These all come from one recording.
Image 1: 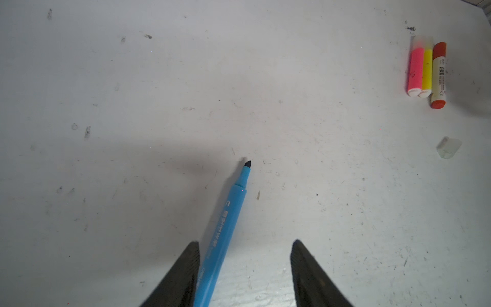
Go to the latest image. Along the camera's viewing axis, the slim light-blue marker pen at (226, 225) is six inches out.
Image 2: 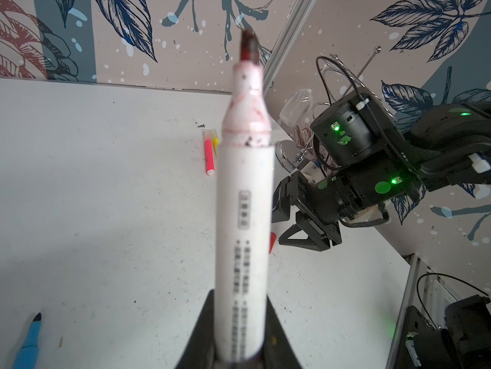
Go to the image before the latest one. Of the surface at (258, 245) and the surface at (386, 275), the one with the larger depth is the surface at (386, 275).
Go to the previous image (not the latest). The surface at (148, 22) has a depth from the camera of seven inches.
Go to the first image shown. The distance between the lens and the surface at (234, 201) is six inches.
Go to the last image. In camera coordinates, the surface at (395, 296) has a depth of nineteen inches.
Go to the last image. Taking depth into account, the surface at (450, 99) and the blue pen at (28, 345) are thirty-two inches apart.
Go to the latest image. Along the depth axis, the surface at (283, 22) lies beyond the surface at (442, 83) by eight inches.
